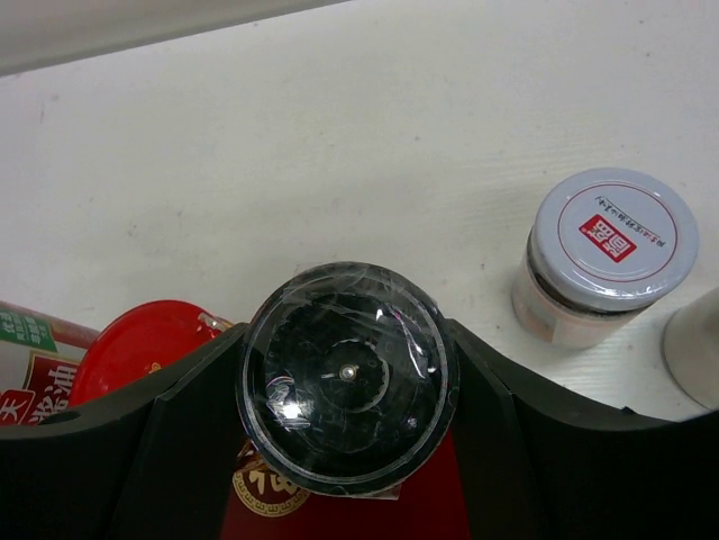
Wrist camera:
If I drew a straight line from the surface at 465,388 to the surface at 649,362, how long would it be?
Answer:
Looks like 19.1 cm.
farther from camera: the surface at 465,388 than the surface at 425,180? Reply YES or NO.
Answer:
NO
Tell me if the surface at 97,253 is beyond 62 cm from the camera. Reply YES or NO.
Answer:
NO
